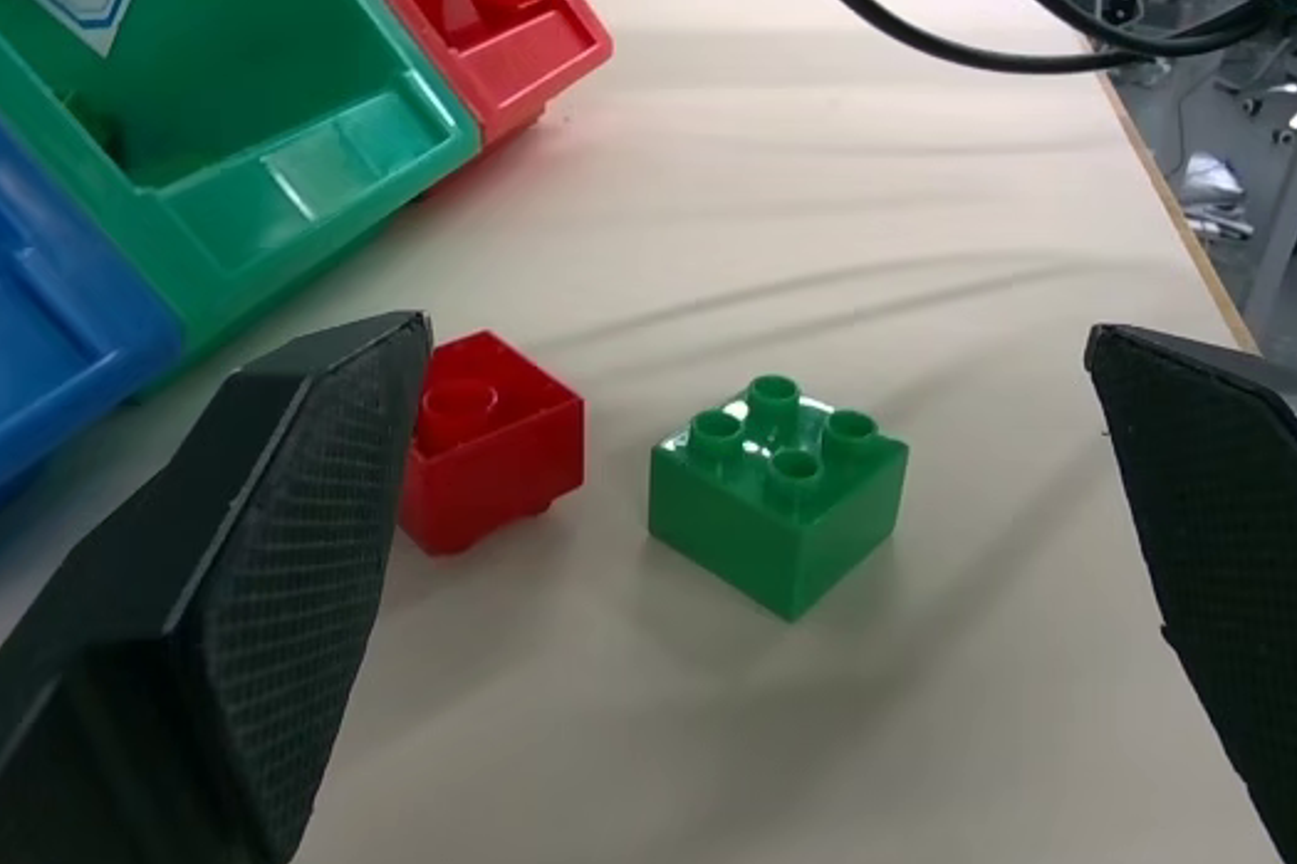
- Estimate the real-world distance between the green block at column 780, row 486 and the red block at column 501, row 434. Round it. Say it as you would aloud.
- Two inches
- How far away from the viewer does the red block at column 501, row 434 sit? Round it. Say it as you would aloud.
- Seven inches
